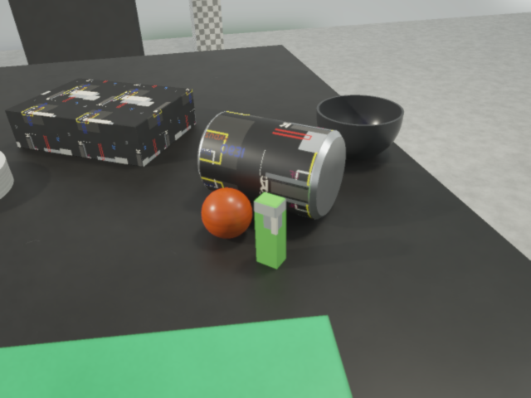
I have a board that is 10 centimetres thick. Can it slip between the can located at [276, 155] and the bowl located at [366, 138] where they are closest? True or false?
false
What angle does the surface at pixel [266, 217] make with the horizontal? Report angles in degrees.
approximately 90 degrees
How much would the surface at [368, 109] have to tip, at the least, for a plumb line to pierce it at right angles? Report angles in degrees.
approximately 81 degrees
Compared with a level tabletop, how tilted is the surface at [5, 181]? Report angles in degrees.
approximately 90 degrees
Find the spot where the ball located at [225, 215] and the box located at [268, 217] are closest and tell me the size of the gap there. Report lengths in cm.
approximately 2 centimetres
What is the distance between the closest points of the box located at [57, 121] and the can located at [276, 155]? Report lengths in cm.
approximately 10 centimetres
